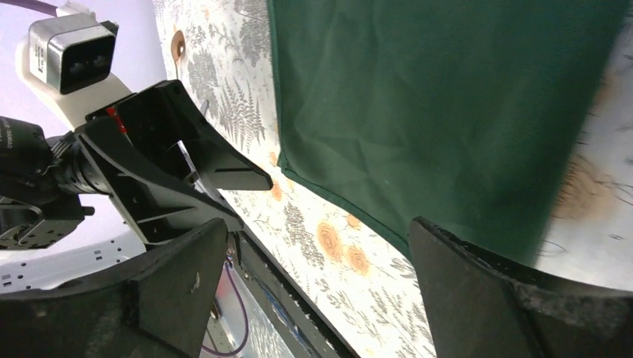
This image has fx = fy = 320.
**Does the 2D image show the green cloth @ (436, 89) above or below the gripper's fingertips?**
Above.

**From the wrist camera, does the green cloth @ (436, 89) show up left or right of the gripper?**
Right.

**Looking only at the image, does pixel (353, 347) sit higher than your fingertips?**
No.

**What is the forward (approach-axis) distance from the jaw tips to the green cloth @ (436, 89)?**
64 mm.

